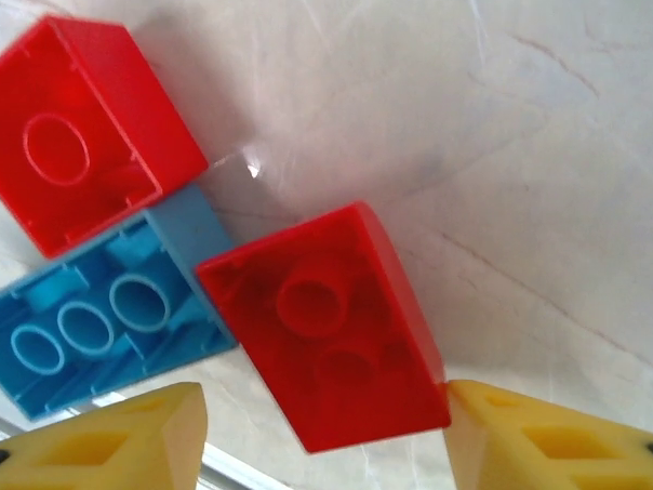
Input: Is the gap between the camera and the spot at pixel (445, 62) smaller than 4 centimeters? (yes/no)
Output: No.
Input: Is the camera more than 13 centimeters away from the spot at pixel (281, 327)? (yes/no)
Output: No.
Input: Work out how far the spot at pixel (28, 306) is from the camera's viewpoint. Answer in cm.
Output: About 9.4 centimeters.
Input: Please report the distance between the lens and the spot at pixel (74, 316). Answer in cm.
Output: About 8.9 centimeters.
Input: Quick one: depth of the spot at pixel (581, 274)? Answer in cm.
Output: About 9.0 centimeters.
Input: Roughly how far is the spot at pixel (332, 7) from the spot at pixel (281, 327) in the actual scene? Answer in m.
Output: About 0.060 meters.
